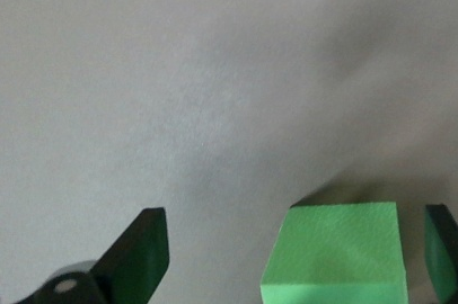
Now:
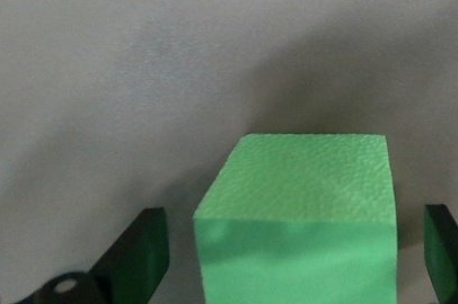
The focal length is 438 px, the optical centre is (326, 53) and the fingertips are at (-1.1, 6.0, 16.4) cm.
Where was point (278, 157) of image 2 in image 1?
[315, 228]
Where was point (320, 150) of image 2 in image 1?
[346, 220]
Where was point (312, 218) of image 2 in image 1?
[340, 282]
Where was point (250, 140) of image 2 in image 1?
[294, 213]
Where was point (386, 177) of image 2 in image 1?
[394, 243]
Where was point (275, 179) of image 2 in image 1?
[314, 249]
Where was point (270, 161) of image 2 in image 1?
[309, 232]
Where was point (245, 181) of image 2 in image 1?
[293, 252]
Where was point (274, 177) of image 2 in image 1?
[313, 247]
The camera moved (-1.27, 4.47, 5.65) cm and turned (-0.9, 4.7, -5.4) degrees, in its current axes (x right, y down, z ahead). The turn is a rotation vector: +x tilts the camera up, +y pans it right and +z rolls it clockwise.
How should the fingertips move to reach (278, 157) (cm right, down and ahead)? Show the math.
Match in image 1: (315, 228)
Lens distortion: small
Corrected for the turn = (315, 228) rotated by (0.9, -4.7, 5.4) degrees = (263, 218)
Disparity in y = 218 − 157 = 61 px
Pixels from centre = 218 − 53 = 165 px
Depth = (focal length × move down − pixels from centre × move ahead) ÷ disparity = (438 × 4.47 − 165 × 5.65) ÷ 61 = (1957.86 − 932.25) ÷ 61 = 1025.61 ÷ 61 = 16.8 cm
Right of the camera = (x − centre x) × depth ÷ focal length = (278 − 326) × 16.8 ÷ 438 = -1.8 cm
Down from the camera = (y − centre y) × depth ÷ focal length = (157 − 53) × 16.8 ÷ 438 = 4.0 cm
Offset = (right, down, depth) − fingertips = (-1.8, 4.0, 16.8) − (-1.1, 6.0, 16.4) = (-0.7, -2.0, 0.4) cm
Would the fingertips close on that exact spot? no
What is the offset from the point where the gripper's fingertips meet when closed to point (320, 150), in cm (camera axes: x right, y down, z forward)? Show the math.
Match in image 1: (346, 220)
Lens distortion: small
Corrected for the turn = (346, 220) rotated by (0.9, -4.7, 5.4) degrees = (295, 212)
Disparity in y = 212 − 150 = 62 px
Pixels from centre = 212 − 53 = 159 px
Depth = (focal length × move down − pixels from centre × move ahead) ÷ disparity = (438 × 4.47 − 159 × 5.65) ÷ 62 = (1957.86 − 898.35) ÷ 62 = 1059.51 ÷ 62 = 17.1 cm
Right of the camera = (x − centre x) × depth ÷ focal length = (320 − 326) × 17.1 ÷ 438 = -0.2 cm
Down from the camera = (y − centre y) × depth ÷ focal length = (150 − 53) × 17.1 ÷ 438 = 3.8 cm
Offset = (right, down, depth) − fingertips = (-0.2, 3.8, 17.1) − (-1.1, 6.0, 16.4) = (0.9, -2.2, 0.7) cm
Would the fingertips close on that exact spot? no
